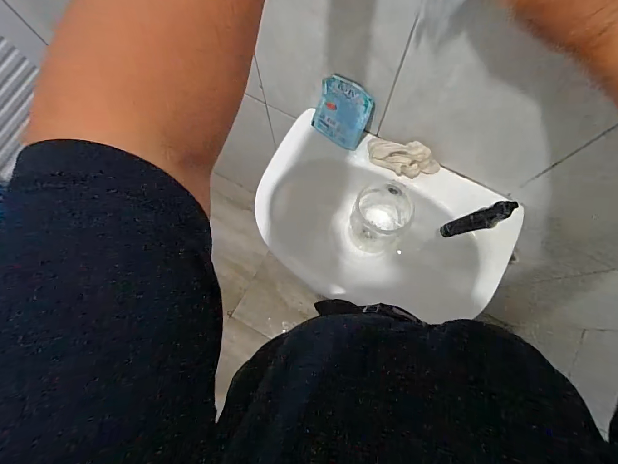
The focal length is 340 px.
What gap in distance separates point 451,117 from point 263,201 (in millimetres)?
327

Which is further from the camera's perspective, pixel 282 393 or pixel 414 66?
pixel 414 66

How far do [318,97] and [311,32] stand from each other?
12.1cm

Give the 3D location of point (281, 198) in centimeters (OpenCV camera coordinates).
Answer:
(-5.1, -6.1, 62.0)

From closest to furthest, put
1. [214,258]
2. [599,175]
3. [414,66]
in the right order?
[414,66] < [599,175] < [214,258]

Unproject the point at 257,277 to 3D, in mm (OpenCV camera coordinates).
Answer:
(-210, 183, 1379)

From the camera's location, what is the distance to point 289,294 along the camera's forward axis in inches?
55.04

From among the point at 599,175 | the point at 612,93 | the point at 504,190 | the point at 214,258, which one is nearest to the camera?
the point at 612,93

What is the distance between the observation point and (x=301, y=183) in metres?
0.634

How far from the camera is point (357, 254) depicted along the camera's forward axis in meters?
0.676

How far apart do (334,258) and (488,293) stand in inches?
10.51

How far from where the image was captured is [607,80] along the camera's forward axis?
10.58 inches

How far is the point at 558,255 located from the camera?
2.182ft

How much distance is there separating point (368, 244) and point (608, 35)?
0.471 metres

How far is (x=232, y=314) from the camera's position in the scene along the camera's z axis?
1.361 meters

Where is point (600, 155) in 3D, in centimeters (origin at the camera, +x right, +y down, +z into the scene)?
(41.2, -10.8, 48.1)

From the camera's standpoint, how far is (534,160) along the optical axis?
485mm

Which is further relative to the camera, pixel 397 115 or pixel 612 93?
pixel 397 115

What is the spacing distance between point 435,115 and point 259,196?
313mm

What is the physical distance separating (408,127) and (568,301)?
64.3 cm

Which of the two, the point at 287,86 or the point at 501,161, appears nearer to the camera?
the point at 501,161

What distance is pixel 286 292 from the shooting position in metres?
1.393

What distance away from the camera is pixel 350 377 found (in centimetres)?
31.9
